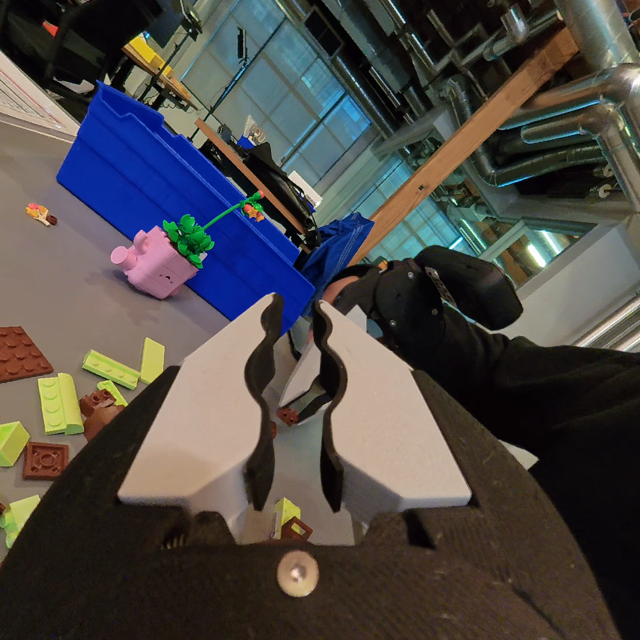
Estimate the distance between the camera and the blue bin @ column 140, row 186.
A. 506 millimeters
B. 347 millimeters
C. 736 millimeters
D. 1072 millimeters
B
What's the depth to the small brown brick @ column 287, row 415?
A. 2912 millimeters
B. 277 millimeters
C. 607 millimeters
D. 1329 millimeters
B
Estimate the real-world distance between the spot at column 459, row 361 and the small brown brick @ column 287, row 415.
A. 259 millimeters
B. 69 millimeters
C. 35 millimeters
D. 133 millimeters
A
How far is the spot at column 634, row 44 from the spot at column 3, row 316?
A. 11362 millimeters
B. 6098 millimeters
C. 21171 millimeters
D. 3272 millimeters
D
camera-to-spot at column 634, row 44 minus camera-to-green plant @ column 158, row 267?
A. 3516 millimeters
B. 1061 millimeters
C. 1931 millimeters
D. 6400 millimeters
C
